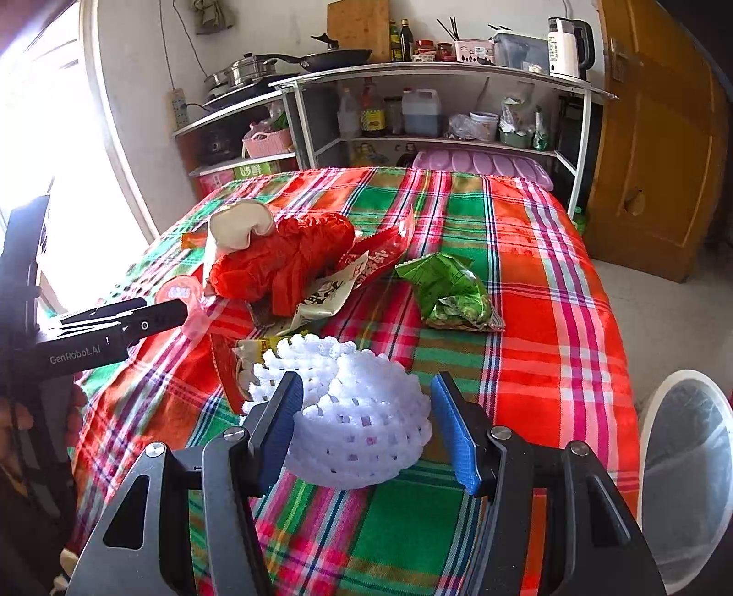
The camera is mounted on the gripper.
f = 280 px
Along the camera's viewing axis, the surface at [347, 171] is 38.3 cm out.
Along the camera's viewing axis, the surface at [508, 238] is 23.5 cm out.
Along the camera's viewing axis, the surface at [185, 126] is 91.3 cm out.
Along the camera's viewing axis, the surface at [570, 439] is 10.9 cm out.
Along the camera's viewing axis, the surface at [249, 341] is 15.8 cm out.
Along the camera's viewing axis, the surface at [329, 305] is 16.6 cm out.
